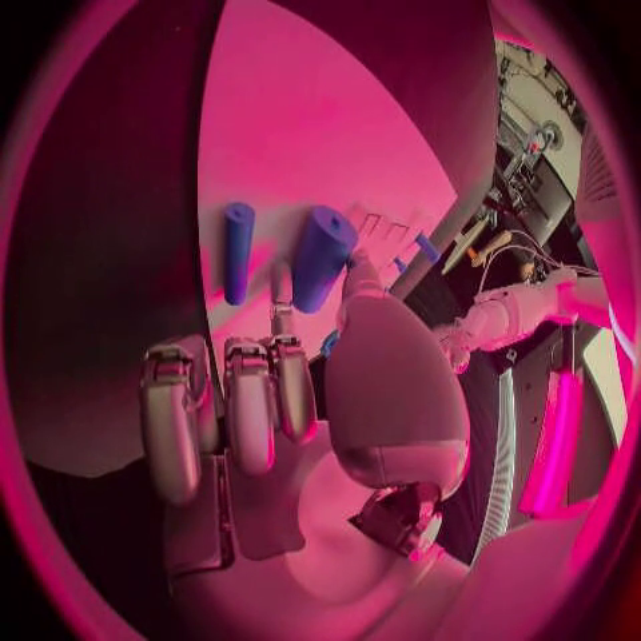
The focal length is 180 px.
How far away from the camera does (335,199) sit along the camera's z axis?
0.378 feet

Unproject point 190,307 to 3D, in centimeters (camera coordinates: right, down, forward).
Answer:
(-8.7, -0.6, 10.7)

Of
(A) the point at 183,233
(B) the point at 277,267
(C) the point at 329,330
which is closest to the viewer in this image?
(A) the point at 183,233

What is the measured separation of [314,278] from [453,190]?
0.29m

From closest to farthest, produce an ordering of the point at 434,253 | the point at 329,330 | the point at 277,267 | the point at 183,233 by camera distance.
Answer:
the point at 183,233 < the point at 277,267 < the point at 434,253 < the point at 329,330

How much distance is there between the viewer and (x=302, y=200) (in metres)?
0.10

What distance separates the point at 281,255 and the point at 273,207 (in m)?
0.03

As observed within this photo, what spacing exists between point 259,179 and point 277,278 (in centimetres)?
5.7

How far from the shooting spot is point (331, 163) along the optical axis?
0.304 ft

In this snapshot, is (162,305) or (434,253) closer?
(162,305)

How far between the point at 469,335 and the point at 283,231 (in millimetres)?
436

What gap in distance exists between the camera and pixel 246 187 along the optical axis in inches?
2.96

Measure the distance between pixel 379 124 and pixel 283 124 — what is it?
0.07 metres

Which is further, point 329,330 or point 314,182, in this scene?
point 329,330

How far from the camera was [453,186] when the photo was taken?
209 millimetres

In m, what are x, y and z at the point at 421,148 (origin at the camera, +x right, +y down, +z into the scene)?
(0.095, -0.123, 0.119)

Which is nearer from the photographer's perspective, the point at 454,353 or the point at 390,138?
the point at 390,138

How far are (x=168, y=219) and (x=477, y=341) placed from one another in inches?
19.99

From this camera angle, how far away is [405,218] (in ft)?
0.62

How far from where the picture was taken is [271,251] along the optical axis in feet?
0.38

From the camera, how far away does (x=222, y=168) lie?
0.203 feet

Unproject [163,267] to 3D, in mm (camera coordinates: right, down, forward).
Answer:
(-83, -22, 75)

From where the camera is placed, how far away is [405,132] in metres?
0.10
